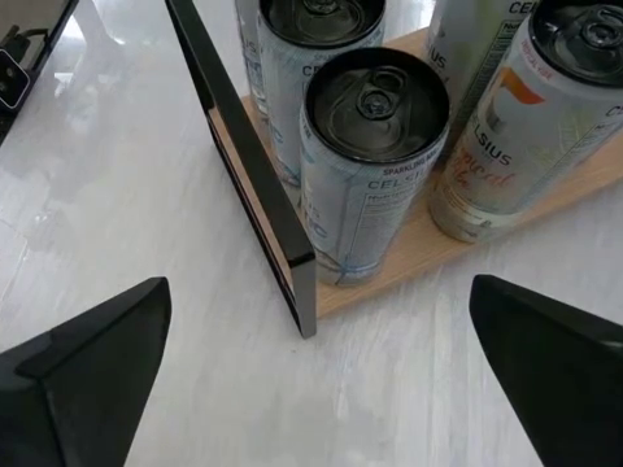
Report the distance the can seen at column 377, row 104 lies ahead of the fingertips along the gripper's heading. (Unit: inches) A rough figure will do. about 3in
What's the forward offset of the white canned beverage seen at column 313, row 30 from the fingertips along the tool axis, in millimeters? about 99mm
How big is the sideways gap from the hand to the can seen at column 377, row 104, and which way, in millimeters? 25mm to the right
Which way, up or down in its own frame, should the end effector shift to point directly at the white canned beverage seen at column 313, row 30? up
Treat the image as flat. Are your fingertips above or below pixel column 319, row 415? above
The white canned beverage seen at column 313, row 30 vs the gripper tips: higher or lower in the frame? higher
